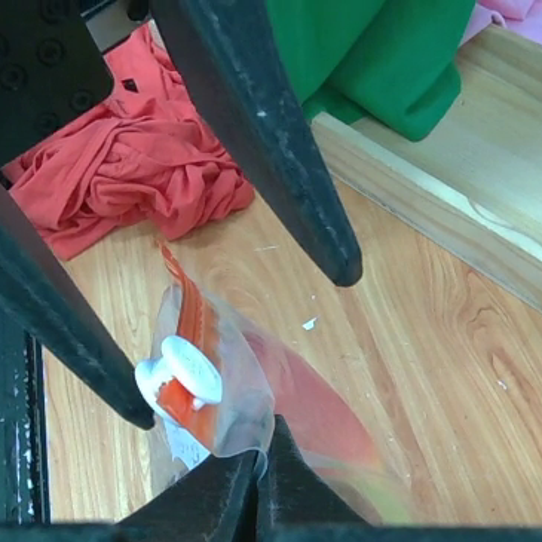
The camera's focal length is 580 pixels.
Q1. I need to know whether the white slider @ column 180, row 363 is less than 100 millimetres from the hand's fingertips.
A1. Yes.

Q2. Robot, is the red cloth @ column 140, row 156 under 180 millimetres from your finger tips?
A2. No.

